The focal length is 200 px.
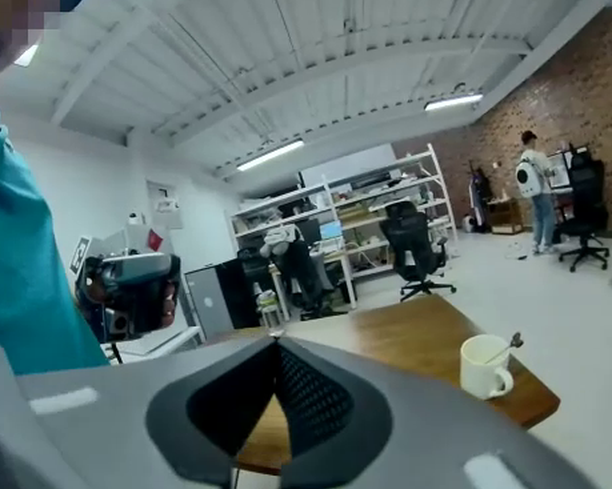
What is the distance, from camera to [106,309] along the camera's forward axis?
14.8cm

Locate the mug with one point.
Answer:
(486, 367)

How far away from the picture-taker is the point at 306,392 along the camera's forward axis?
0.082 m

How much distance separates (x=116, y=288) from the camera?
151mm

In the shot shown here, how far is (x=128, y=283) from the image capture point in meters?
0.157

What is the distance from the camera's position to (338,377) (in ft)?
0.224

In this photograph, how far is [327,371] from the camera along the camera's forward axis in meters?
0.073
